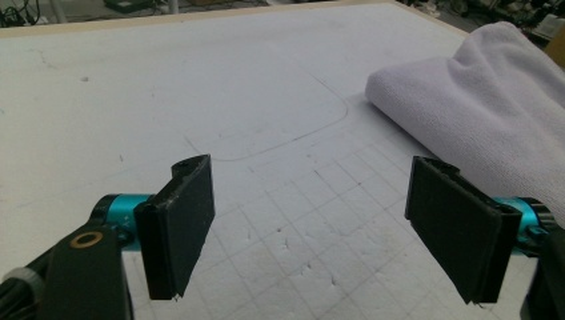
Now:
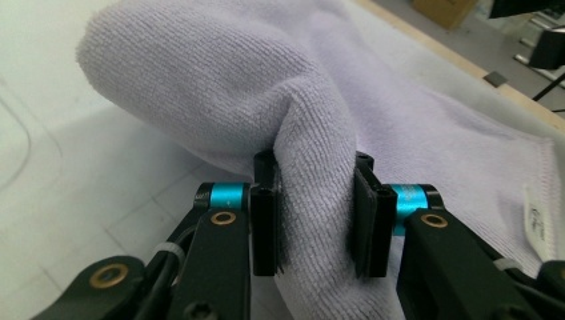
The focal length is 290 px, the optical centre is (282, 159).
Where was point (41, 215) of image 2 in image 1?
[360, 128]
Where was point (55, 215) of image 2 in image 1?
[364, 129]
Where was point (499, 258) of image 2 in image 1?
on the gripper
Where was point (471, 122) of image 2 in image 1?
out of view
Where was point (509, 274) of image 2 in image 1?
on the gripper
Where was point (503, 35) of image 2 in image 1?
out of view
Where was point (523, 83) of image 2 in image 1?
out of view
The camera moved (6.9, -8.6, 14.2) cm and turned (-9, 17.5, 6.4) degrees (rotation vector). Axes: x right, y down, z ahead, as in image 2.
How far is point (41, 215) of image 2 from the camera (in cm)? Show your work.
Match in image 1: (360, 128)
Lens distortion: small
Without the rotation = (360, 128) rotated by (9, -17.5, -6.4) degrees = (264, 79)
Parallax in x = 264 - 41 = 223 px
Pixels from centre = 264 - 282 = -18 px
Depth = (focal length · move right - pixels from centre · move ahead) / parallax = (290 · 6.9 - (-18) · 14.2) / 223 = (2001 - (-255.6)) / 223 = 2256.6 / 223 = 10.1 cm
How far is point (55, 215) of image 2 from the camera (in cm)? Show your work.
Match in image 1: (364, 129)
Lens distortion: small
Without the rotation = (364, 129) rotated by (9, -17.5, -6.4) degrees = (268, 79)
Parallax in x = 268 - 55 = 213 px
Pixels from centre = 268 - 282 = -14 px
Depth = (focal length · move right - pixels from centre · move ahead) / parallax = (290 · 6.9 - (-14) · 14.2) / 213 = (2001 - (-198.8)) / 213 = 2199.8 / 213 = 10.3 cm
